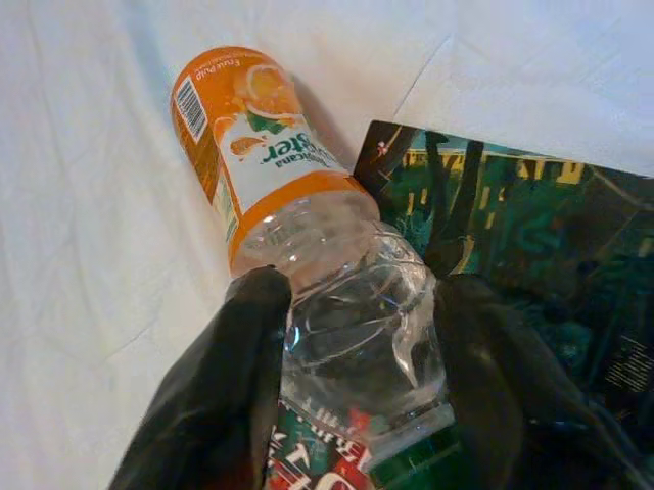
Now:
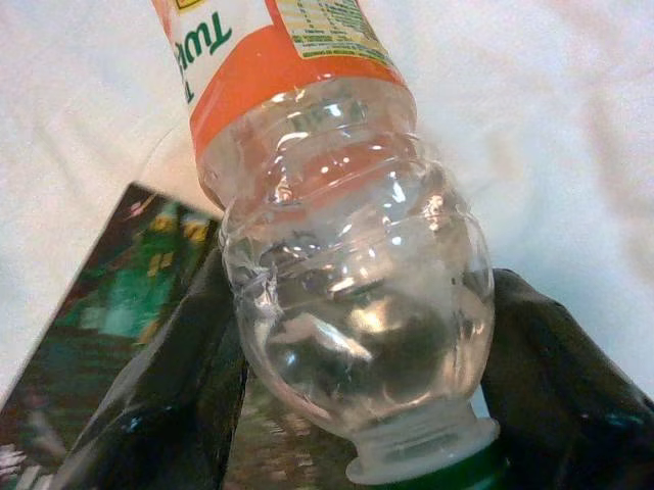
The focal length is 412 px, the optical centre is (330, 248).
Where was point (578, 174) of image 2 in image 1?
out of view
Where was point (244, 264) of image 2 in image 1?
moved
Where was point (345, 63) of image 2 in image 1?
moved
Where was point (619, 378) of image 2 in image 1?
on the gripper
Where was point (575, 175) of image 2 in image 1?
out of view
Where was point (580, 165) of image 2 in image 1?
out of view
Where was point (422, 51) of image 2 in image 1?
out of view
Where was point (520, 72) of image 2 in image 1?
out of view
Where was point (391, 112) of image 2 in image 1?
moved
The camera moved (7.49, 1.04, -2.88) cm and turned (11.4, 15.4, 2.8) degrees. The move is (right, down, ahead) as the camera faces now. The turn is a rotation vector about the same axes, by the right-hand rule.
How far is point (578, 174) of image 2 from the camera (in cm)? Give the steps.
Same point in image 1: out of view, so can't triangulate
Depth ≈ 15.3 cm
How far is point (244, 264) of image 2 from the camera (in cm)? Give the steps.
Same point in image 1: it moved, so can't triangulate
Depth ≈ 8.0 cm
